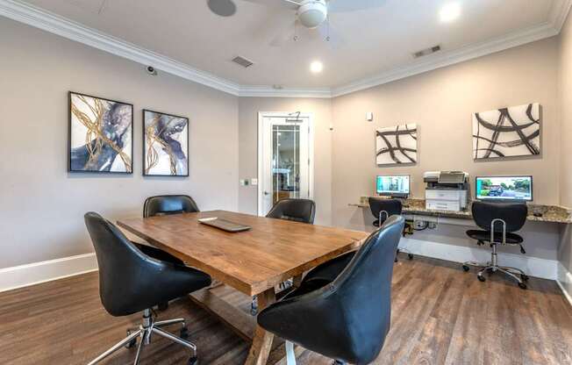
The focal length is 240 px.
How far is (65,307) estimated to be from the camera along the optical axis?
2.06 m

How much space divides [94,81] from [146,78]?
608 millimetres

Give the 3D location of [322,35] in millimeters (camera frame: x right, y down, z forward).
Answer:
(427, -1723, 2850)

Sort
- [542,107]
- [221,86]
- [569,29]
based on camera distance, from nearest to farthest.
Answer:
[569,29]
[542,107]
[221,86]

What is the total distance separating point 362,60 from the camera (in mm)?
3480

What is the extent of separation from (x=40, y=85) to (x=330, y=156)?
3973 millimetres

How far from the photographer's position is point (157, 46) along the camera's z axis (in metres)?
3.11

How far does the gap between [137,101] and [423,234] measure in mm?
4383

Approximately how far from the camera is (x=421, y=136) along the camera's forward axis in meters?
3.55

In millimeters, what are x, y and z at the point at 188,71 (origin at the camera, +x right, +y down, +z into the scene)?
(-1492, -1693, 3707)

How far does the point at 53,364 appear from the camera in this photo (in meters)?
1.42

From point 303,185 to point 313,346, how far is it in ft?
11.9

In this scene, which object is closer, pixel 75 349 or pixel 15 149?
pixel 75 349

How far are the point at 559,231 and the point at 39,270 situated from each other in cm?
553

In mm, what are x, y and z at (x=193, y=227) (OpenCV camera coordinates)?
(-693, 338, 1820)

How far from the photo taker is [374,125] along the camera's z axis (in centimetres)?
403

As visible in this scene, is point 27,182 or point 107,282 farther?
point 27,182

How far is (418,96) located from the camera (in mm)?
3604

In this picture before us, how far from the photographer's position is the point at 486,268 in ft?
9.02

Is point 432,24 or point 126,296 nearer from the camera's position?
point 126,296

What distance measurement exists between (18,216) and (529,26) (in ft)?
19.0

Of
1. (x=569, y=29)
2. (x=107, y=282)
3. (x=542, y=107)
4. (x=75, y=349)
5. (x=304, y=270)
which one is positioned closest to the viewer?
(x=304, y=270)

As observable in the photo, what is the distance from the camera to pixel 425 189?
3.44 m
